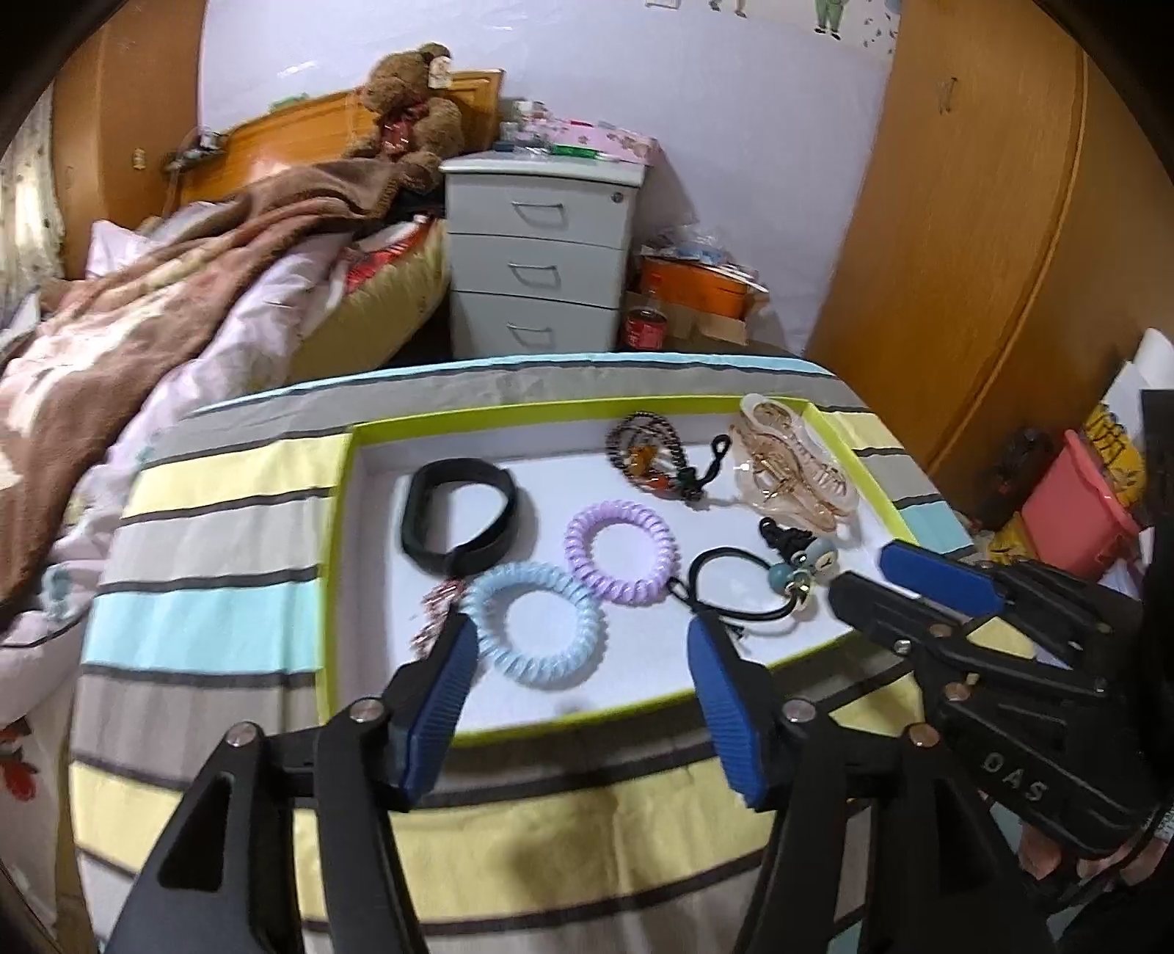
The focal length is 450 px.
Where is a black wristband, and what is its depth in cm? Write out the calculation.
Pixel: (470, 558)
Opposite edges: (401, 518), (516, 518)
Size in pixels = 516 - 401 = 115 px
True size: about 5.1 cm
Depth = focal length * true size / size in pixels = 450 * 5.1 / 115 = 20.0 cm
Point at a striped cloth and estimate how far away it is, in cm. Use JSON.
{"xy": [580, 839], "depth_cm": 12.7}
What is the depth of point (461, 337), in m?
1.008
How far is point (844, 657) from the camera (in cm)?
18.4
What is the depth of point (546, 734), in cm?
15.2
